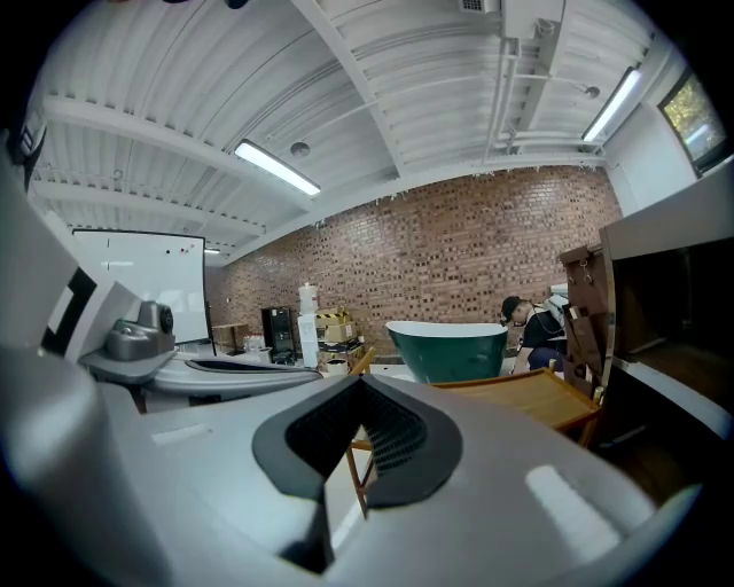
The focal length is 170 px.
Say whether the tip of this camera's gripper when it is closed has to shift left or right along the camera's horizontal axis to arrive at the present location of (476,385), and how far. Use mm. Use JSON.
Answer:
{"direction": "right", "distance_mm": 401}

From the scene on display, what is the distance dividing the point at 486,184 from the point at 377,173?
63.43 inches

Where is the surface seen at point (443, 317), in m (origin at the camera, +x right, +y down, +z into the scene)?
(1.044, 0.370, 2.111)

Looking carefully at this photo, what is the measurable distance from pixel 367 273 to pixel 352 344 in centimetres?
105.3

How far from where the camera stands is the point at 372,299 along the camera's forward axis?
2516 mm

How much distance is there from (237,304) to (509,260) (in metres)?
5.717

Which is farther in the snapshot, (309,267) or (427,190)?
(309,267)

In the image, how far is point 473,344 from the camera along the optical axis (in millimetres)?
1376

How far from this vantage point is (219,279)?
4.590 m

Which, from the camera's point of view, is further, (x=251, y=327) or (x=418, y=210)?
(x=251, y=327)

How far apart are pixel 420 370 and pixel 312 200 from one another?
3.192 meters

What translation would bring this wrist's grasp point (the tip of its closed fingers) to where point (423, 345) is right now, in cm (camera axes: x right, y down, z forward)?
(57.1, 47.6, 140.2)

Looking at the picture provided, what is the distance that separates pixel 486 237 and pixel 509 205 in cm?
57.1

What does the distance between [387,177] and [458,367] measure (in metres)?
2.713

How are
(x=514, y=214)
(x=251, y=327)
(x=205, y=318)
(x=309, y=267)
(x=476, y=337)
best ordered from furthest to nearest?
(x=251, y=327) > (x=309, y=267) > (x=514, y=214) > (x=476, y=337) > (x=205, y=318)

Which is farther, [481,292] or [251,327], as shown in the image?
[251,327]

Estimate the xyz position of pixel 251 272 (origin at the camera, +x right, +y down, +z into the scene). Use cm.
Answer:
(-267.8, -39.3, 375.4)

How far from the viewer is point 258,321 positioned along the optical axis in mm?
3649

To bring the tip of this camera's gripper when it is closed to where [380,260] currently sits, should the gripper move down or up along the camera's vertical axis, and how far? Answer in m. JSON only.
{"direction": "up", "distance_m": 0.453}

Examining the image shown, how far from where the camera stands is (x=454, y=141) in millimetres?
1774

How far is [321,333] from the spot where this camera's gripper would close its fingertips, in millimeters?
2451

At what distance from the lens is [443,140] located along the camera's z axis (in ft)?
5.821

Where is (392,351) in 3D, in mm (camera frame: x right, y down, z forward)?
(432, 908, 2392)

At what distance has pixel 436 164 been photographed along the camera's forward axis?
7.047 ft

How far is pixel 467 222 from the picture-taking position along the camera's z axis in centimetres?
196.9

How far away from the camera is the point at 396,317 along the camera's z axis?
2371mm

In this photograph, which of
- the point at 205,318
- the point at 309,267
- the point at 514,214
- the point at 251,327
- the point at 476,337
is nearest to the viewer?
the point at 205,318
